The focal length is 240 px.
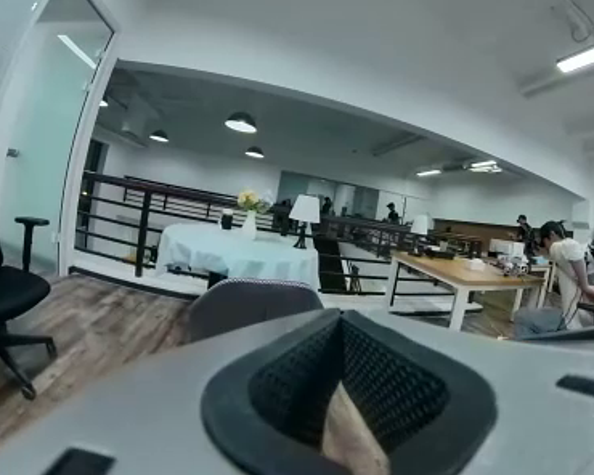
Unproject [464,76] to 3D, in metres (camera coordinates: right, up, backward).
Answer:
(2.236, 2.152, -2.328)

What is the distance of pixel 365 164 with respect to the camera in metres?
6.139

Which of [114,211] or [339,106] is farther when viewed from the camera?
[114,211]

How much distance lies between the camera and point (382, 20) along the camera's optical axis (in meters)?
2.083

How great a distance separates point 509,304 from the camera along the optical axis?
3018 mm

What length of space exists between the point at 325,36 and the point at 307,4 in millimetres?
482

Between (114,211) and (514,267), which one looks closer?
(514,267)

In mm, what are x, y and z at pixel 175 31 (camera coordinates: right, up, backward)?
(-1336, 2000, -1856)

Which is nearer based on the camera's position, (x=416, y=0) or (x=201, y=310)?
(x=201, y=310)

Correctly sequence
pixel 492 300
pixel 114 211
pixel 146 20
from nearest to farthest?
pixel 146 20 → pixel 492 300 → pixel 114 211

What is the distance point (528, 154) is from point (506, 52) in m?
1.764

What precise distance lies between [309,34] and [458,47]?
2.198 m

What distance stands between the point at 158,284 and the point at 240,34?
2601mm

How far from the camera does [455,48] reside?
7.377 ft

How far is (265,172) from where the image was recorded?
603.4 centimetres

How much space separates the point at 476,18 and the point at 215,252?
13.131 ft

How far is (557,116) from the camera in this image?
267.9cm

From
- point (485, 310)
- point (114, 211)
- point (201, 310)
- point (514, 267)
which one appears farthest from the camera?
point (114, 211)

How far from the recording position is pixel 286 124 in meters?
5.661

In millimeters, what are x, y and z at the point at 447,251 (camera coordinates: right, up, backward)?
(1473, -179, -2142)

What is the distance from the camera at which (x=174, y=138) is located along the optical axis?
18.388 feet

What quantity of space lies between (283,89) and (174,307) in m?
2.244

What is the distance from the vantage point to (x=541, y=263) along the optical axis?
7.794 feet
